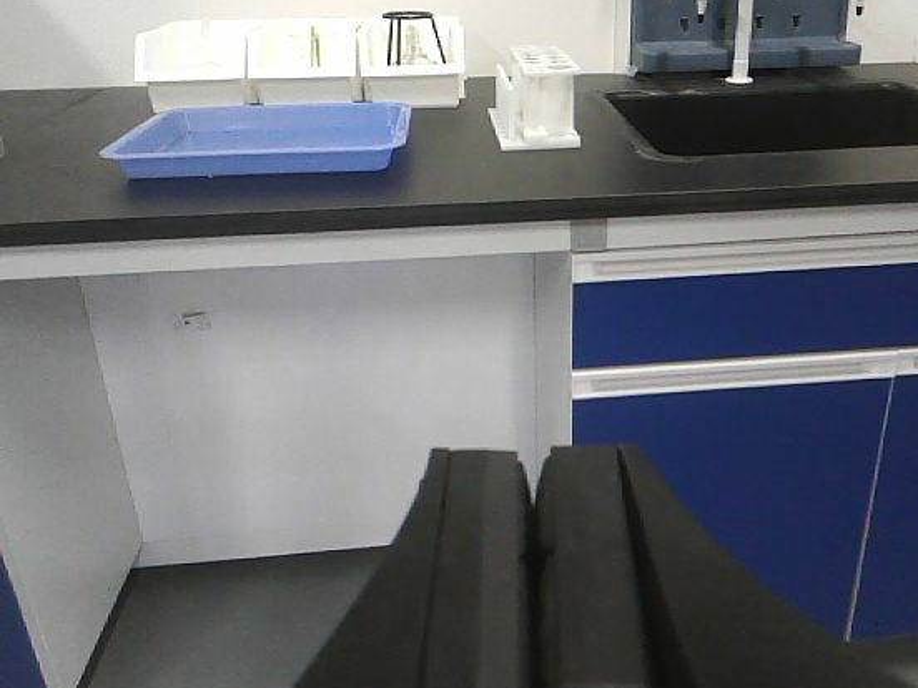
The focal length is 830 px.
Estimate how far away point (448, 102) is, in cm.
125.5
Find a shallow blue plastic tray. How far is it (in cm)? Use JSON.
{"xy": [308, 123], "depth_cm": 111.6}
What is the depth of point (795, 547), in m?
1.06
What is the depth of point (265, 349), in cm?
128.1
